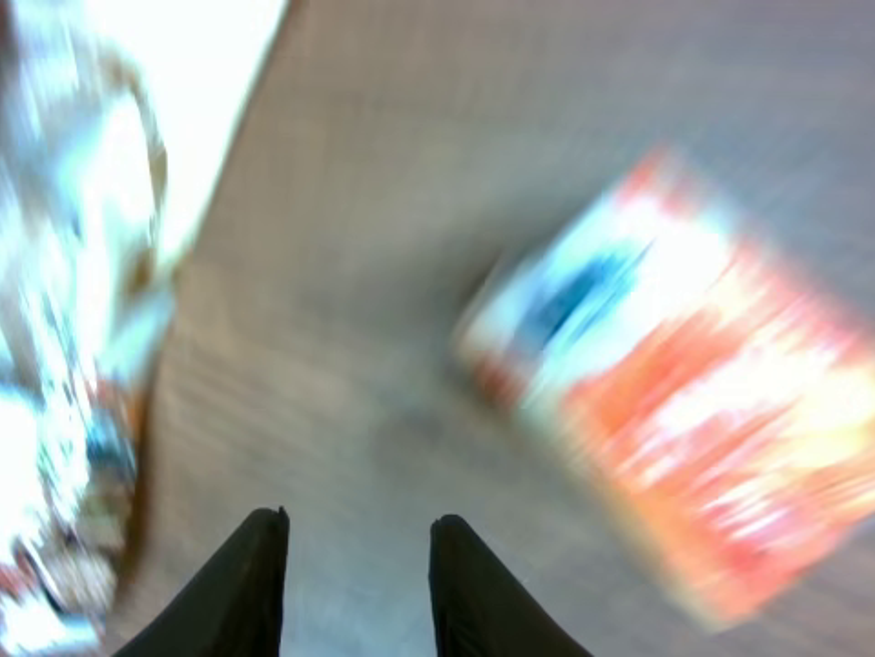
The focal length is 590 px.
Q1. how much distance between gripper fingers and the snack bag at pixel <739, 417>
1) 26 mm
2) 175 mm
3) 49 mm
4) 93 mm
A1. 4)

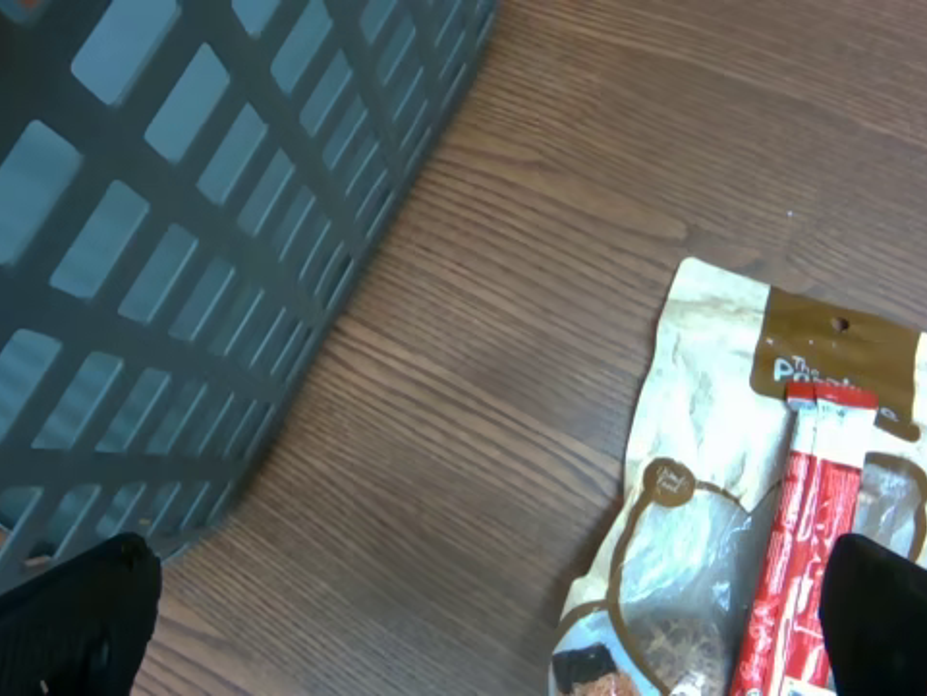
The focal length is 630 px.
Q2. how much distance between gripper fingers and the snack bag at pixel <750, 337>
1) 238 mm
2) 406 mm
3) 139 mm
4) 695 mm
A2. 1)

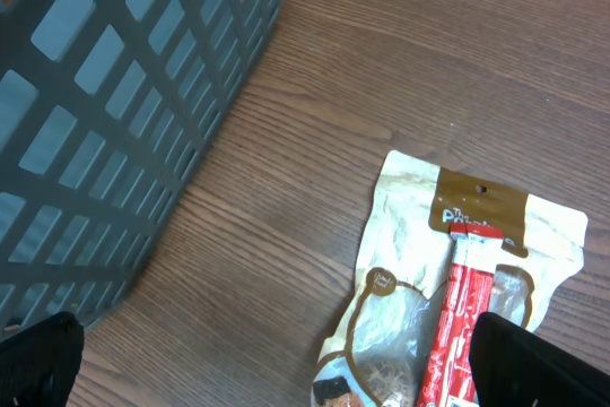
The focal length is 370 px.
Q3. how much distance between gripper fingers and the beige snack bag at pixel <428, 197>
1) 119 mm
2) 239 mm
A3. 2)

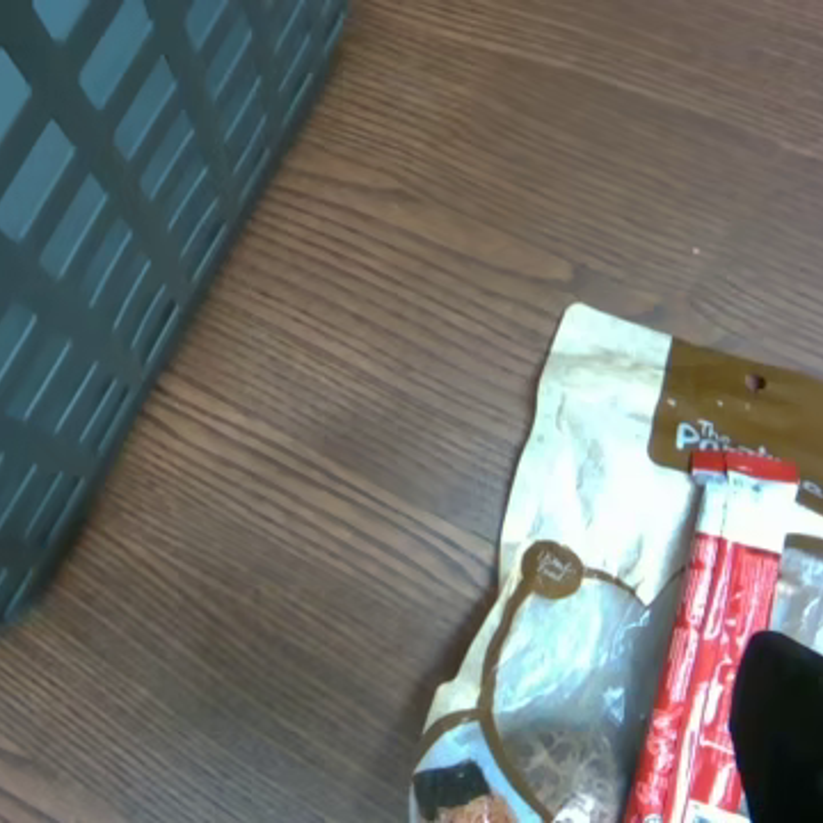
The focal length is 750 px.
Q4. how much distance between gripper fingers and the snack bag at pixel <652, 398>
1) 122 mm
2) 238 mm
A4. 2)

